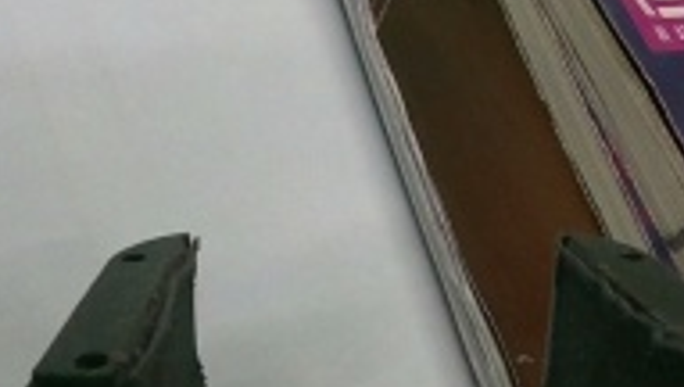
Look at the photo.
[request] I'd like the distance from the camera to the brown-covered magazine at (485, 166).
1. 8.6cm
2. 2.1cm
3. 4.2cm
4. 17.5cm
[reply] 4. 17.5cm
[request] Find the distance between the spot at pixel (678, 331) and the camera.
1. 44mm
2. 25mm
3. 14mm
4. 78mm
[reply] 4. 78mm
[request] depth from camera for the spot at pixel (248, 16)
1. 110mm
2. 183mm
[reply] 2. 183mm
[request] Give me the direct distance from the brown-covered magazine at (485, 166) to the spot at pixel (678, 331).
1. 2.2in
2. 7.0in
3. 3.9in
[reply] 3. 3.9in
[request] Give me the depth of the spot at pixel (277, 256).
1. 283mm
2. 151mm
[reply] 2. 151mm
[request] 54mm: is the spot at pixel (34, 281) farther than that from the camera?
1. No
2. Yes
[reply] 2. Yes
